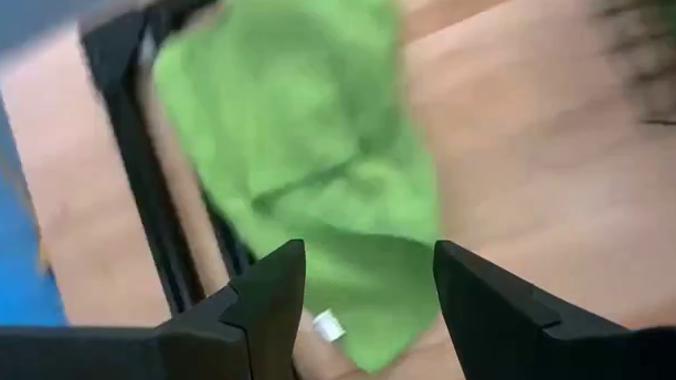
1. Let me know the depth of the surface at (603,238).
23.7 cm
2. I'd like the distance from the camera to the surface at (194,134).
26.8 cm
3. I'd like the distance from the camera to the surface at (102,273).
29.7 cm
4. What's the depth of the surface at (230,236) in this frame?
27.1 cm
